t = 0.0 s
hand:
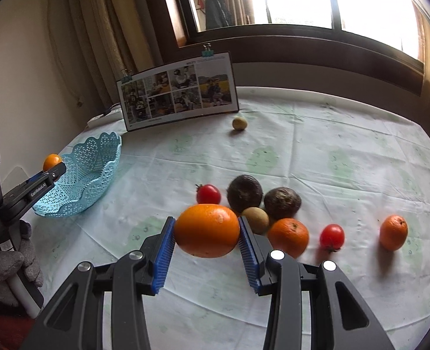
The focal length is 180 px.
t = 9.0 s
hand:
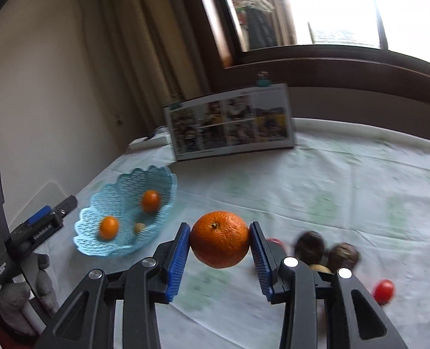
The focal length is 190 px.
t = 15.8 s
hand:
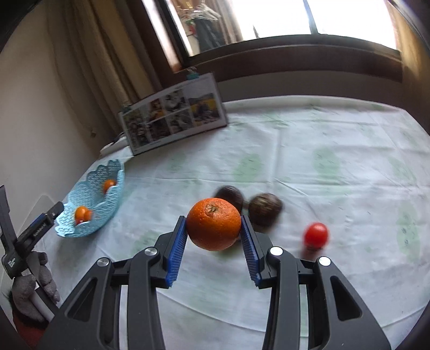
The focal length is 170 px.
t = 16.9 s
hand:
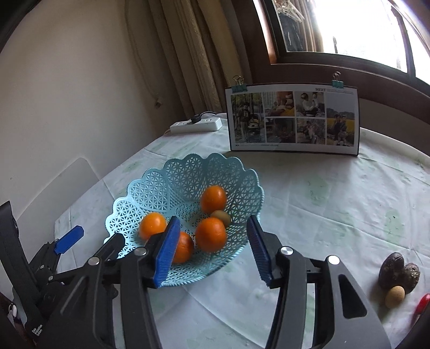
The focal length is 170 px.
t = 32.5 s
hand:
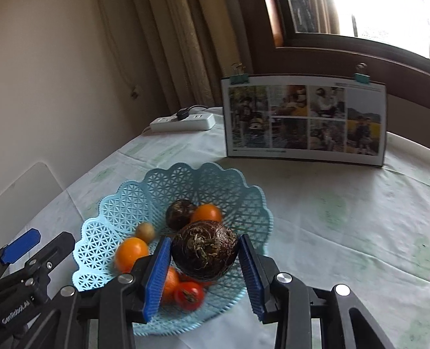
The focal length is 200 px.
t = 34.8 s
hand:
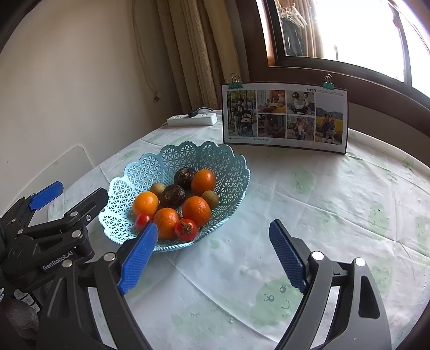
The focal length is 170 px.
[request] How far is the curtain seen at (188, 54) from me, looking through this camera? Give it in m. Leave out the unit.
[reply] 0.67
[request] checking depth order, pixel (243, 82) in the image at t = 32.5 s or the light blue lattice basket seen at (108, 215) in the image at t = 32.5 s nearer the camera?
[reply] light blue lattice basket seen at (108, 215) in the image at t = 32.5 s
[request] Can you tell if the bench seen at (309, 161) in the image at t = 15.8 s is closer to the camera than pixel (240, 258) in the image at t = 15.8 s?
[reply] No.
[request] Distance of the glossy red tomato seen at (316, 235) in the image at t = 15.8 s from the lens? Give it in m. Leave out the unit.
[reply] 0.12
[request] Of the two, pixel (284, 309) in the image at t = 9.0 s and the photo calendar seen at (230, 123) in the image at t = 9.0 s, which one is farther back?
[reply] photo calendar seen at (230, 123) in the image at t = 9.0 s
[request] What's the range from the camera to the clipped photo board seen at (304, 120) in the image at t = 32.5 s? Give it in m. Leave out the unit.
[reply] 0.30
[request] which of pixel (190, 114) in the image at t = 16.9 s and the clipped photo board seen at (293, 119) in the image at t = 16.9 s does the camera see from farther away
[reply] pixel (190, 114) in the image at t = 16.9 s
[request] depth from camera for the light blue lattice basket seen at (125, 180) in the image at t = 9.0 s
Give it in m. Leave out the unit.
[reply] 0.37
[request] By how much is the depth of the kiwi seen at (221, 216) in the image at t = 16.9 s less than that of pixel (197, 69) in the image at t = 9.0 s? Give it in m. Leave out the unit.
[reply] 0.59
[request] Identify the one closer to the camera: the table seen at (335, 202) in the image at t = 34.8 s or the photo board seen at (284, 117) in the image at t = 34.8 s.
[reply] table
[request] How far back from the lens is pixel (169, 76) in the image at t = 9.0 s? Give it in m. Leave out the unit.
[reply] 0.77
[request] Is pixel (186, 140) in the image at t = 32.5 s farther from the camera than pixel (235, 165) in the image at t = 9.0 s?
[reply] Yes.
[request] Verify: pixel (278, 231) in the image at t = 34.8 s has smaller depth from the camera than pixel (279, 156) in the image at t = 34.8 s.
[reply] Yes.
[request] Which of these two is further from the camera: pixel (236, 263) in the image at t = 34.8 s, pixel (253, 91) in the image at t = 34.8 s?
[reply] pixel (253, 91) in the image at t = 34.8 s
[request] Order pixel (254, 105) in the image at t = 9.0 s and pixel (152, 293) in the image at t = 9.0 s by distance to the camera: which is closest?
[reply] pixel (152, 293) in the image at t = 9.0 s
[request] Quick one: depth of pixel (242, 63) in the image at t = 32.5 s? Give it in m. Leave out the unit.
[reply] 0.71
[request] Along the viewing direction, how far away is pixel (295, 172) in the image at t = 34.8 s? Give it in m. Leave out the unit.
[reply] 0.27
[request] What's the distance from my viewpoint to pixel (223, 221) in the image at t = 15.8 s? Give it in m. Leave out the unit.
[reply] 0.10
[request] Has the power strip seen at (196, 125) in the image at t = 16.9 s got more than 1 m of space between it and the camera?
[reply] No.
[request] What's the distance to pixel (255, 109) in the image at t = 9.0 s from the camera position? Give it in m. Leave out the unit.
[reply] 0.37
